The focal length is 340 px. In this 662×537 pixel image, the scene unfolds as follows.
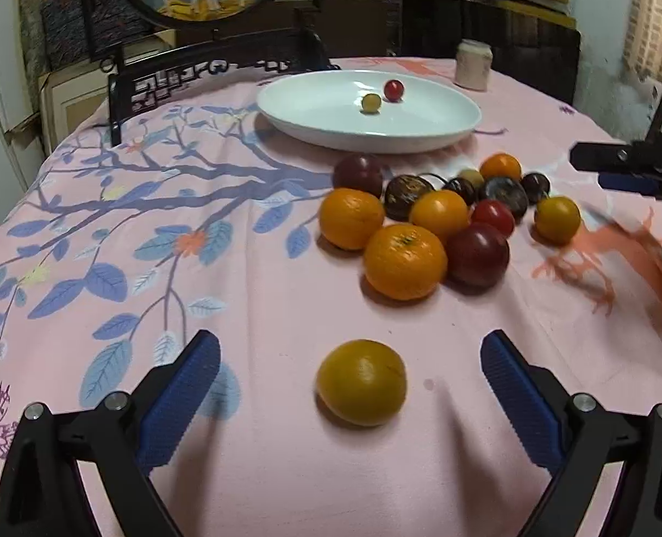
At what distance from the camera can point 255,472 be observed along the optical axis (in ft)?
0.38

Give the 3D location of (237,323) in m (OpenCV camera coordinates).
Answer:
(-0.049, 0.029, 0.171)

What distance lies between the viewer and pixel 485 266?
0.17 m

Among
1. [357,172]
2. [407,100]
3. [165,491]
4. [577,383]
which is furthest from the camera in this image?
[407,100]

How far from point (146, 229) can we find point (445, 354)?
0.732 feet

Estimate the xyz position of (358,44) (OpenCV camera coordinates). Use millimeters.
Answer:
(96, -852, 1065)

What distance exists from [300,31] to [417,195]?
0.46 metres

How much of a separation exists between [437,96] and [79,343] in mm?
466

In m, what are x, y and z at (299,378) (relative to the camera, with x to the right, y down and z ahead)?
(-0.015, 0.051, 0.149)

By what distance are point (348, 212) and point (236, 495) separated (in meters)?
0.16

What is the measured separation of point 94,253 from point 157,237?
0.06 meters

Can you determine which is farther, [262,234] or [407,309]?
[262,234]

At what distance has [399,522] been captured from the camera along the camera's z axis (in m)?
0.10

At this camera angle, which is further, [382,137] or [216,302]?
[382,137]

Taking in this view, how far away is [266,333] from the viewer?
0.546 ft

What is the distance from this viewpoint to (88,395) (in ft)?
0.44

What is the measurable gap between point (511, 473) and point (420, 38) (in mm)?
1326

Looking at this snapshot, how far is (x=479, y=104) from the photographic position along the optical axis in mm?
434

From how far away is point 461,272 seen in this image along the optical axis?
0.17 metres

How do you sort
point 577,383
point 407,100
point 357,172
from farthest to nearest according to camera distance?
point 407,100
point 357,172
point 577,383

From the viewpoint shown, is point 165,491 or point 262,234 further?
point 262,234

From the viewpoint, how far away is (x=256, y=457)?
0.398 feet

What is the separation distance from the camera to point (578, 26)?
0.99 meters
